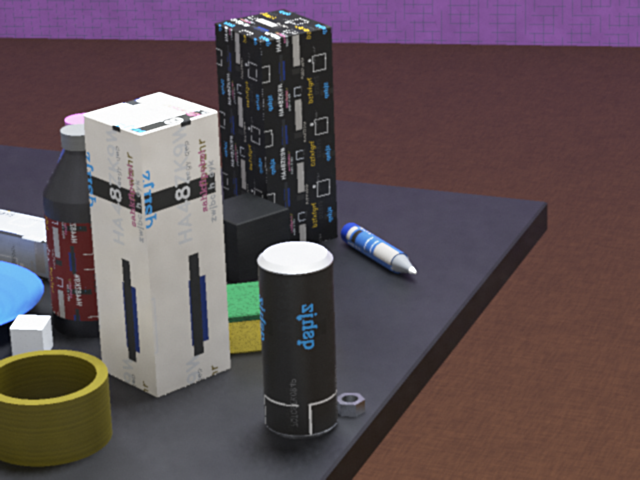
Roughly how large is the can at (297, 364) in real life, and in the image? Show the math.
True size: about 14.0 cm
Edge pixels: (294, 242), (300, 438)
Size in the image = sqrt((300 - 294)^2 + (438 - 242)^2) = 196 px
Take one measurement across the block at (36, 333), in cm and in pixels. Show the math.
True size: about 3.2 cm
Edge pixels: (11, 335), (51, 332)
Size in the image = sqrt((51 - 11)^2 + (335 - 332)^2) = 40 px
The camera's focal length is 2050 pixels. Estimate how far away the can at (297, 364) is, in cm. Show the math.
Distance = focal length * true size / size in the image = 2050 * 14.0 / 196 = 146.4 cm
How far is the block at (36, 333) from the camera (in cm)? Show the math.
Distance = focal length * true size / size in the image = 2050 * 3.2 / 40 = 164.0 cm
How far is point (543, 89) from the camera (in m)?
4.541
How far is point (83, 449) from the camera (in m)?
1.445
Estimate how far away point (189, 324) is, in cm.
153.8
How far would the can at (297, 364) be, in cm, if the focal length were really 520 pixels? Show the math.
Distance = focal length * true size / size in the image = 520 * 14.0 / 196 = 37.1 cm
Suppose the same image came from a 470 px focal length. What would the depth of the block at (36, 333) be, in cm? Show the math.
Distance = focal length * true size / size in the image = 470 * 3.2 / 40 = 37.6 cm
